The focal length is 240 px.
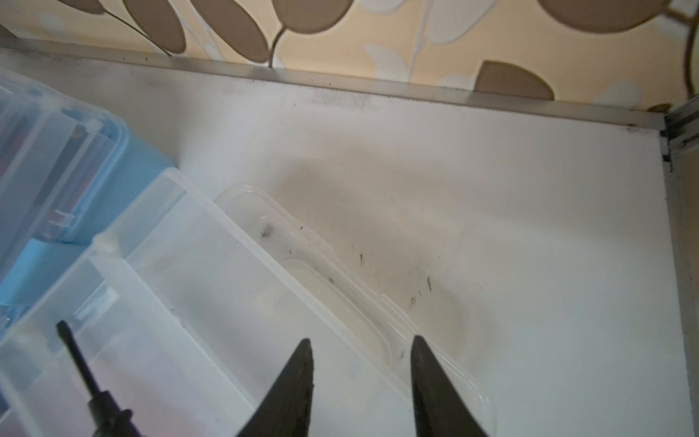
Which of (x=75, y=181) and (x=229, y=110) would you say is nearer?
(x=75, y=181)

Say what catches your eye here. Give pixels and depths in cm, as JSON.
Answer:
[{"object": "back rail", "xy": [340, 83], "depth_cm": 31.7}]

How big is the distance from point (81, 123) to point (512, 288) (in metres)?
0.41

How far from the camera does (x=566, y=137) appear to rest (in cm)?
27.6

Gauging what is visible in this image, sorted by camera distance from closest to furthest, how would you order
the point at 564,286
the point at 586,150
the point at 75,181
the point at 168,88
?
the point at 75,181, the point at 564,286, the point at 586,150, the point at 168,88

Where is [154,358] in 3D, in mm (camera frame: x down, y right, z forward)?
(129, -193, 239)

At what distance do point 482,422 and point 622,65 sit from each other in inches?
13.56

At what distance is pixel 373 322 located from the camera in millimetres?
237

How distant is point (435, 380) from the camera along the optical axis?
0.07m

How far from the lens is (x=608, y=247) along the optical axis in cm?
24.1

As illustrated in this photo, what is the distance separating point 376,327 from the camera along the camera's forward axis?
0.24 m

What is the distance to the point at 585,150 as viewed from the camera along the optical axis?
27.0cm

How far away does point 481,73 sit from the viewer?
11.02 inches

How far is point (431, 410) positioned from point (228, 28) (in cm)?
38.5

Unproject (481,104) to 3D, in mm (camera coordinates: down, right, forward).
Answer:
(-126, 156, 295)

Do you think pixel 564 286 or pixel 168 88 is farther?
pixel 168 88

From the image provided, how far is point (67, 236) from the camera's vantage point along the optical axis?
0.20m

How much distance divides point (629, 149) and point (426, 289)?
0.27 m
